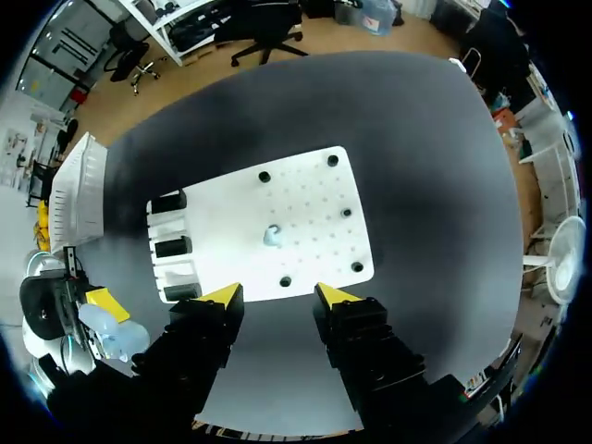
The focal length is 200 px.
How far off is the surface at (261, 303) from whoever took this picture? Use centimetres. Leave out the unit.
21.9
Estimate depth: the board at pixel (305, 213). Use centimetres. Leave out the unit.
21.7
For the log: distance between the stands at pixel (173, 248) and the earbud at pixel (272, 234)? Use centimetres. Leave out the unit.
12.6
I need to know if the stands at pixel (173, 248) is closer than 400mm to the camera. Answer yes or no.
Yes
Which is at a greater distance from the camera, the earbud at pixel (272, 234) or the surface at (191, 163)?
surface at (191, 163)
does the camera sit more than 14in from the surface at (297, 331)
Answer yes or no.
No
